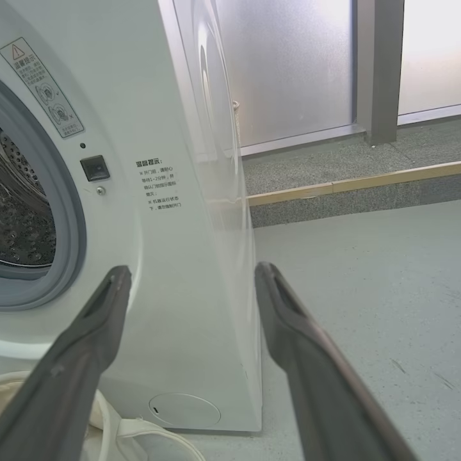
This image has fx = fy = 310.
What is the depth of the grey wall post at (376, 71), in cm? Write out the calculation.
Physical span ≈ 13.5 cm
Endpoints: (356, 71), (400, 73)
Span in pixels = sqrt((400 - 356)^2 + (73 - 71)^2) = 44 px
Depth = focal length * physical span / span in pixels = 310 * 13.5 / 44 = 95.1 cm
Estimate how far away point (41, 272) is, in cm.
43.7
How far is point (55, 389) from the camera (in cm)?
6.3
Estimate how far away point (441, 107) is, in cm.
108.8
